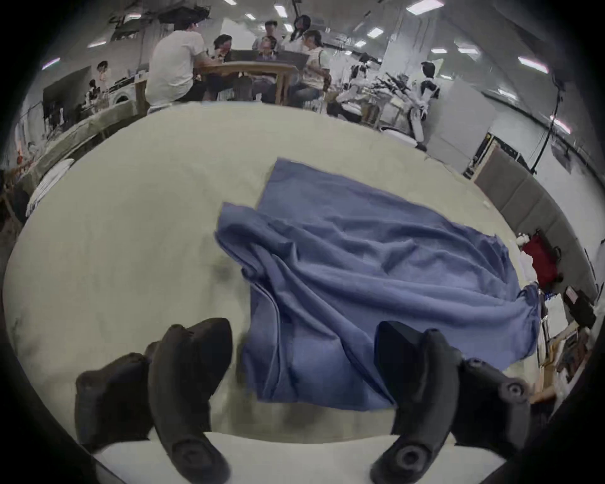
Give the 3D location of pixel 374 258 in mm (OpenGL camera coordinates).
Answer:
(72, -16, -171)

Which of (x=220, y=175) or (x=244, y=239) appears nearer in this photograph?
(x=244, y=239)

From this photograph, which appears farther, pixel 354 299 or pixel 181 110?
pixel 181 110

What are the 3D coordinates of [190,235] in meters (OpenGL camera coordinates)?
(-0.115, 0.007, -0.161)

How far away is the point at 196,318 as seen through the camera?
0.115m

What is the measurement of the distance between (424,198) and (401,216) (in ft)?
0.509

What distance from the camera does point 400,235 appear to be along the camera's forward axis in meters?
0.204

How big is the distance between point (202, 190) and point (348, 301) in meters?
0.217

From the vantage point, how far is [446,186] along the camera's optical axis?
46.8 centimetres

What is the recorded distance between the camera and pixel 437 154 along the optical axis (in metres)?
2.233

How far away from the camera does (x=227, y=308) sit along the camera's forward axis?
0.127 m

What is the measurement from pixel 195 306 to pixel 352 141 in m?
0.553

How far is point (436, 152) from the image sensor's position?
220.9 cm

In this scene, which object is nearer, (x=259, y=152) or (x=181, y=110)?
(x=259, y=152)

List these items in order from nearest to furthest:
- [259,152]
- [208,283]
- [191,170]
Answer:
[208,283]
[191,170]
[259,152]

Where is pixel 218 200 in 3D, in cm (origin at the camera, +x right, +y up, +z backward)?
(-10.2, 5.1, -19.9)

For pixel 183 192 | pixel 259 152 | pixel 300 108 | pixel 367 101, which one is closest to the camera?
pixel 183 192

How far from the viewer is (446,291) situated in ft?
0.499

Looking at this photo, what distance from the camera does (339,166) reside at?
1.059ft

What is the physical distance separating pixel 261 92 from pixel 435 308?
92.76 inches

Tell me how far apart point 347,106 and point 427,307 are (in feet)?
11.965

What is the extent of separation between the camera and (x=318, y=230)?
6.91 inches

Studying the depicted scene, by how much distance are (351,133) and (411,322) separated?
0.614 m
